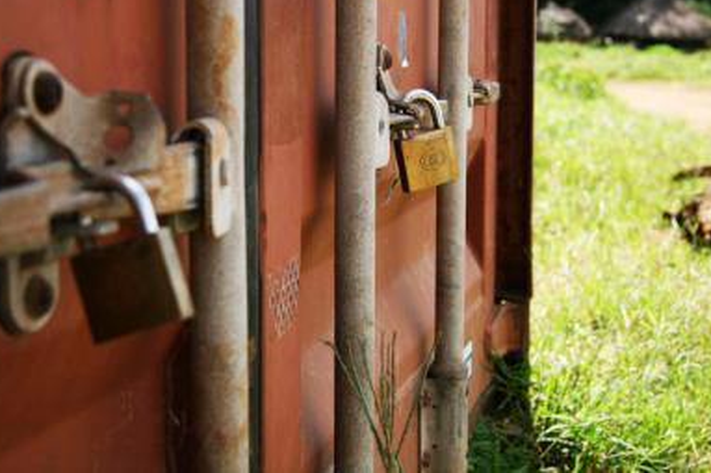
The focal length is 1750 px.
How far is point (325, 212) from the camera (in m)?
1.17
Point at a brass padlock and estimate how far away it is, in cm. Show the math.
Position in the image: (132, 273)
Endpoints: (130, 332), (134, 180)
Span in pixels = sqrt((134 - 130)^2 + (332 - 180)^2) = 152 px
Physical span ≈ 7.0 cm
Distance from the camera = focal length * physical span / span in pixels = 1750 * 7.0 / 152 = 80.6 cm
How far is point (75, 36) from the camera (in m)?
0.83
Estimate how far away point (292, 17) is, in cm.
102.8
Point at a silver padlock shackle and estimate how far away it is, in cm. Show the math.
Position in the image: (130, 197)
Endpoints: (91, 171), (158, 223)
Span in pixels = sqrt((158 - 91)^2 + (223 - 171)^2) = 85 px
Physical span ≈ 3.8 cm
Distance from the camera = focal length * physical span / span in pixels = 1750 * 3.8 / 85 = 78.2 cm
